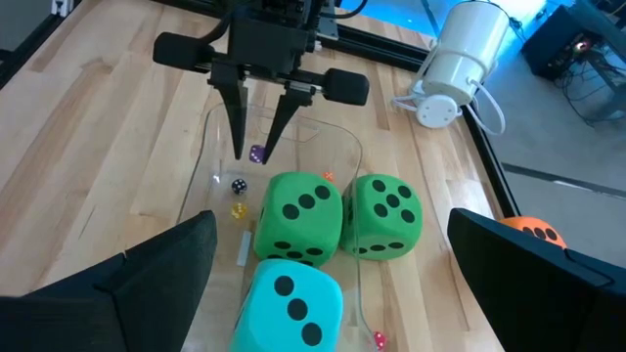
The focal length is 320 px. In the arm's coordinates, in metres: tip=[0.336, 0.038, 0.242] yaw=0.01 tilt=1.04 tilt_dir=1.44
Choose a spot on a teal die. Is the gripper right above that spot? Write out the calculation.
Teal die: pixel (290, 319)
Going straight down, the gripper lands at: (271, 336)
Offset right in the image: about 0.014 m
Offset up in the image: about 0.014 m
Image right, in the arm's axes = (cos(yaw), sin(yaw)) = (cos(0.01), sin(0.01)) = (1.000, 0.010)
Image up, in the arm's axes = (-sin(yaw), cos(yaw)) = (-0.010, 1.000)
Move = offset right * image right + offset up * image up = 0.014 * (1.000, 0.010) + 0.014 * (-0.010, 1.000) = (0.014, 0.014) m
New position = tip + move = (0.336, 0.038) + (0.014, 0.014) = (0.350, 0.052) m
Length of the move = sqrt(0.014^2 + 0.014^2) = 0.01980 m
Lined up (within 0.02 m)? 0.01980 < 0.02, so yes
